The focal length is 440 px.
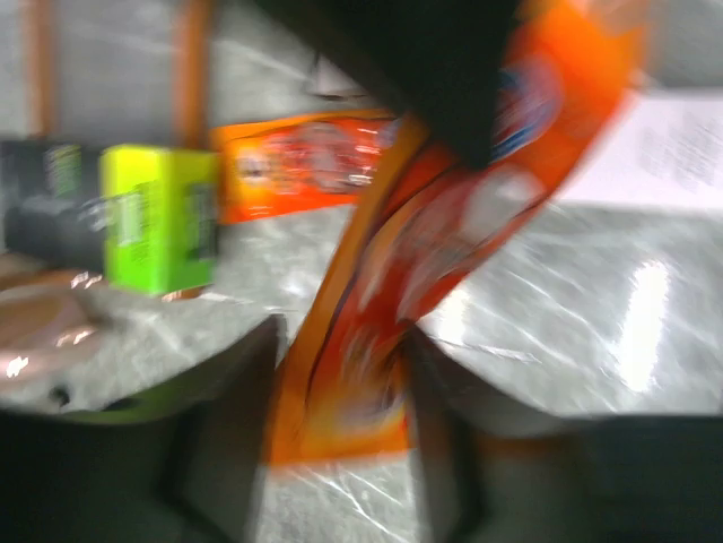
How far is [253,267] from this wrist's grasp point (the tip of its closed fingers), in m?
0.23

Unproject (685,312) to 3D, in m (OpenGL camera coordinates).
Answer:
(0.191, -0.023, -0.257)

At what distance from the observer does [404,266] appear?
12.4 centimetres

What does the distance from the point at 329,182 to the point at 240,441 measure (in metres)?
0.23

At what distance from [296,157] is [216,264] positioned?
127 mm

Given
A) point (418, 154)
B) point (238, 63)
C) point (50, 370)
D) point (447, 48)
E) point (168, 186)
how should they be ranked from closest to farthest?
1. point (447, 48)
2. point (418, 154)
3. point (168, 186)
4. point (238, 63)
5. point (50, 370)

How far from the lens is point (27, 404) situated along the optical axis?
0.48 metres

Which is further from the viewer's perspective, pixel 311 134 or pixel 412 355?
pixel 311 134

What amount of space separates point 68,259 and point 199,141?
13.2cm

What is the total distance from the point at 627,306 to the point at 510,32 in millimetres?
228

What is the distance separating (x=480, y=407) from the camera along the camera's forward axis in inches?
2.99

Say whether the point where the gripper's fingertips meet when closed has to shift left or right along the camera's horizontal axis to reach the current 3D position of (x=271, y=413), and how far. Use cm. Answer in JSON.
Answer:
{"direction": "left", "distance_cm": 1.9}

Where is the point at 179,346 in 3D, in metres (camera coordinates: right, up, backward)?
(-0.167, -0.067, -0.407)

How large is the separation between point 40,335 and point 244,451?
384mm

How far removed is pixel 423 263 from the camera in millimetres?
128

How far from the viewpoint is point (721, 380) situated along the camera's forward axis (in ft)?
0.84

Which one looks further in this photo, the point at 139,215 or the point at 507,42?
the point at 139,215

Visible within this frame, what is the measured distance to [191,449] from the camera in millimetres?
68

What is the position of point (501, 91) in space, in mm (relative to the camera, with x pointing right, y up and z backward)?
(33, 42, -102)

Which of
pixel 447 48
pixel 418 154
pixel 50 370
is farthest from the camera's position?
pixel 50 370

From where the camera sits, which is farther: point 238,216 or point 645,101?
point 238,216

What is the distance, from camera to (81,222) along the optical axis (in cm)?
31.6

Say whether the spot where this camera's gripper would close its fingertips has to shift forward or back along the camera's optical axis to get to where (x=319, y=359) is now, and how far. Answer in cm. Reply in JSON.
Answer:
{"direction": "back", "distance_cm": 2.4}

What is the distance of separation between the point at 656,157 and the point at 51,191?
15.42 inches

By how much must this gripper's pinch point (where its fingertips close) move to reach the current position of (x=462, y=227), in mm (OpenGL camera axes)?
(36, 31, 20)

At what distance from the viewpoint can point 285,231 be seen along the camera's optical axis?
1.129ft

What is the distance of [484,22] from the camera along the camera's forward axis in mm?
89
